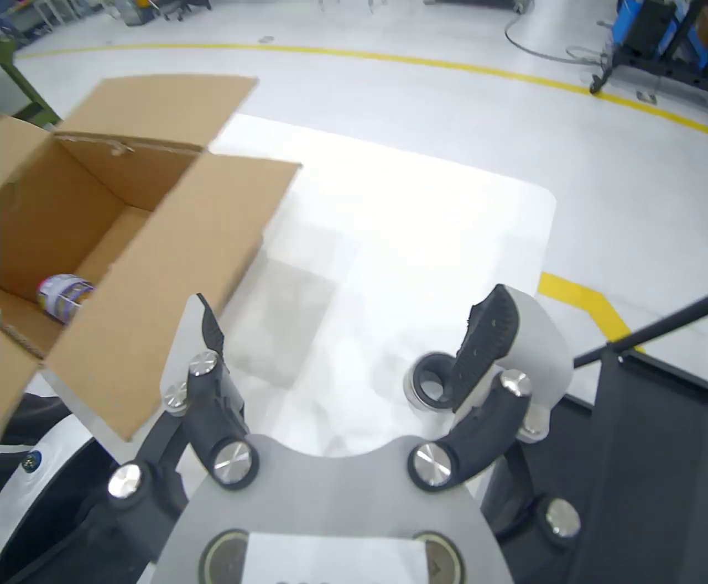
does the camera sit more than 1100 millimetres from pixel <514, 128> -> yes
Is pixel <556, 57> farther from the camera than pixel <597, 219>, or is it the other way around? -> pixel <556, 57>
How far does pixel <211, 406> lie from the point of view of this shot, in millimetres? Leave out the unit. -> 75
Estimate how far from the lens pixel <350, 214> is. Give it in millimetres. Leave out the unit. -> 413
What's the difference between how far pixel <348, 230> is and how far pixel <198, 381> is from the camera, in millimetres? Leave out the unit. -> 318
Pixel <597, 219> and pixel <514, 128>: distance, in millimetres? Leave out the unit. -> 686
